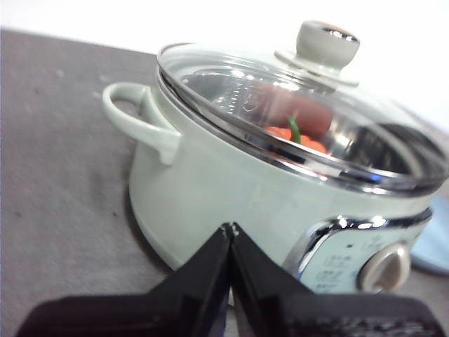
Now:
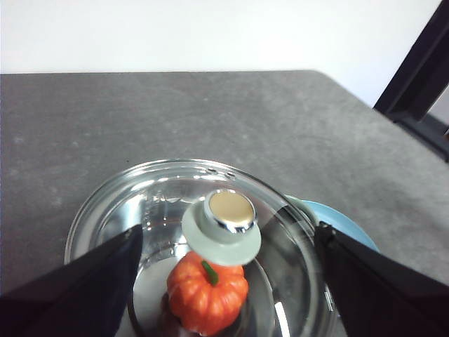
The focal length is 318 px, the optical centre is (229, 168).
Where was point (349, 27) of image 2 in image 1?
[418, 56]
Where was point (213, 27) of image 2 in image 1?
[286, 31]
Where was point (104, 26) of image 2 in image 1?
[191, 10]
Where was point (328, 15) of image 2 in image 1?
[398, 38]
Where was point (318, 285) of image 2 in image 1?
[422, 164]
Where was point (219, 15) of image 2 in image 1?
[293, 20]
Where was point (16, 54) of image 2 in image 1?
[113, 22]
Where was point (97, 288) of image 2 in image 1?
on the gripper
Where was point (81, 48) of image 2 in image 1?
[168, 27]
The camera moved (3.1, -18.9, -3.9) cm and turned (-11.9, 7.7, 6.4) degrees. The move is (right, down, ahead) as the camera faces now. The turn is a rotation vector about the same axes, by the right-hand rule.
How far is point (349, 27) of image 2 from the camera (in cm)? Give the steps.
Match in image 1: (418, 56)
Lens distortion: small
Corrected for the turn = (418, 56) rotated by (11.9, -7.7, -6.4) degrees = (363, -34)
Shift in y = -34 - 27 = -61 px
Pixels from centre = -34 - 168 = -202 px
Depth = (focal length * move down - pixels from centre * move ahead) / shift = (318 * (-18.9) - (-202) * (-3.9)) / (-61) = (-6010.2 - 787.8) / (-61) = -6798 / (-61) = 111.4 cm
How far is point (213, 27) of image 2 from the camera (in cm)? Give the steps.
Match in image 1: (286, 31)
Lens distortion: small
Corrected for the turn = (286, 31) rotated by (11.9, -7.7, -6.4) degrees = (226, -58)
Shift in y = -58 - 27 = -85 px
Pixels from centre = -58 - 168 = -226 px
Depth = (focal length * move down - pixels from centre * move ahead) / shift = (318 * (-18.9) - (-226) * (-3.9)) / (-85) = (-6010.2 - 881.4) / (-85) = -6891.6 / (-85) = 81.1 cm
